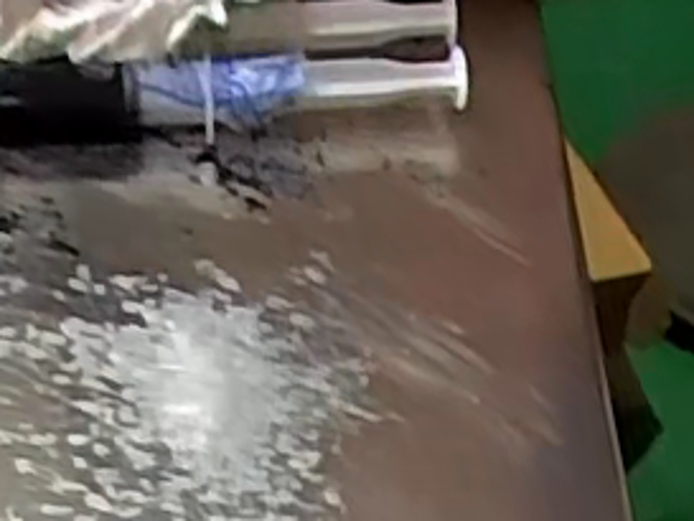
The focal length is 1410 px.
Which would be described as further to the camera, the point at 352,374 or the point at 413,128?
the point at 413,128

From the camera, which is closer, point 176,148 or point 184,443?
point 184,443

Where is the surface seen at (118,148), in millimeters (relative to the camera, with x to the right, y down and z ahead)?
(-60, -30, 371)

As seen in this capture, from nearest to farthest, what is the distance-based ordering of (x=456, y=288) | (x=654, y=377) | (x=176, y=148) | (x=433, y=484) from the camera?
1. (x=433, y=484)
2. (x=456, y=288)
3. (x=176, y=148)
4. (x=654, y=377)

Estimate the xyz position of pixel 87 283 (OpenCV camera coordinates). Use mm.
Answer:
(-61, 5, 329)

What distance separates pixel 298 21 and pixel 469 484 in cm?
15.6

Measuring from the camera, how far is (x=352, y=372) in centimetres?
31.3

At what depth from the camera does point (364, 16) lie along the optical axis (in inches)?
15.52

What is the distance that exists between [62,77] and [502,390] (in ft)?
0.468

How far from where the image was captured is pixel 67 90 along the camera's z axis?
1.199 ft

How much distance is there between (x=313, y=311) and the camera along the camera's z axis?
327mm

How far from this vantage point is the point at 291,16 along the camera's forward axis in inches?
15.35

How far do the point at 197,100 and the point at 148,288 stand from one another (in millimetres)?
64

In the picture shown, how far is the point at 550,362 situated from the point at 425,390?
2.9cm

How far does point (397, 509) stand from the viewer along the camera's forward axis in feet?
0.933

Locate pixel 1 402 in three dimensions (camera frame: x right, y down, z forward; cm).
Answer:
(-7.4, 3.1, 29.9)

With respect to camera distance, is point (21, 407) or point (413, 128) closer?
point (21, 407)

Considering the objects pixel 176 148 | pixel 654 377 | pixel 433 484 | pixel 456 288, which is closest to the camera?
pixel 433 484

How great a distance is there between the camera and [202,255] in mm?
336

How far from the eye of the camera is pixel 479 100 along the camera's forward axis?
0.390 metres

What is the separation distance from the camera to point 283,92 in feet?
1.212

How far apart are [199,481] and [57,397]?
3.9 cm
